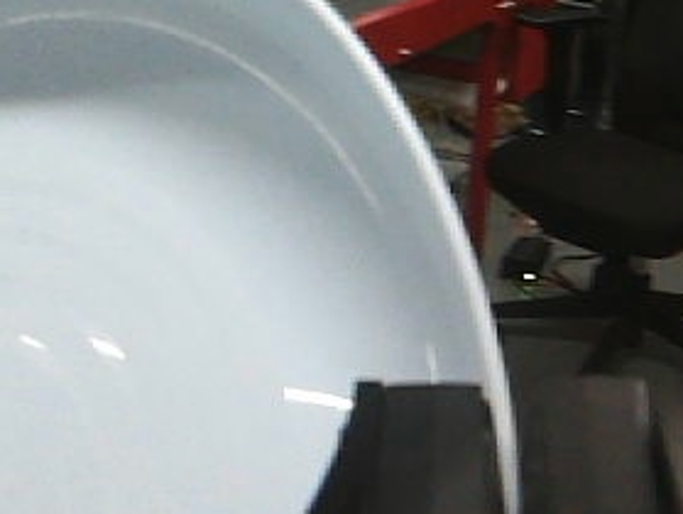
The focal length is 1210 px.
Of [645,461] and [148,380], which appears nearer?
[645,461]

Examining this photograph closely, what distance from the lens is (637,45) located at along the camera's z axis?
2.316 m

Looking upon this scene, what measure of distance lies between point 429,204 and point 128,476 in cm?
5.7

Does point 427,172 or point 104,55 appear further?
point 104,55

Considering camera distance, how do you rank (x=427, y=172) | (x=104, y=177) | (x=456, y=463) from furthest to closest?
(x=104, y=177) > (x=427, y=172) > (x=456, y=463)

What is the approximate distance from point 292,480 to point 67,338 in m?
0.038

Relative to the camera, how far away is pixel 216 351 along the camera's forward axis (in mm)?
168

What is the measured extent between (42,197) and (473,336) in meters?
0.074

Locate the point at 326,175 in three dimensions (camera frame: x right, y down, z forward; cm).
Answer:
(-0.2, -1.1, 16.4)

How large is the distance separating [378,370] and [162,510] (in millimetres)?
33

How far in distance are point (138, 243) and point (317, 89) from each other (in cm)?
3.5

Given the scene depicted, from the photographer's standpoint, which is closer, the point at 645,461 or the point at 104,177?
the point at 645,461

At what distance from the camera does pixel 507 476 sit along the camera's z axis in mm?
103

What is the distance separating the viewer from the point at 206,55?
17.2 cm

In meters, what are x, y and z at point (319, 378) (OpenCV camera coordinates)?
(-0.003, 0.016, 0.162)

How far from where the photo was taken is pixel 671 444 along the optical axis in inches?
4.18

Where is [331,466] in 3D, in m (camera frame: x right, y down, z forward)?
(-0.001, 0.017, 0.105)

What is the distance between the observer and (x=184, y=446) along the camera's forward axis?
6.56 inches

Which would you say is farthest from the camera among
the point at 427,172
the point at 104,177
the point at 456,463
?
the point at 104,177

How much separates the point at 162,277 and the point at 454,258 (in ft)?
0.164

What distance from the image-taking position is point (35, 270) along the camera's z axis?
7.07 inches

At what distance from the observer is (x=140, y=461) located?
0.168 metres

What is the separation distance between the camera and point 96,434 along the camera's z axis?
0.562 feet
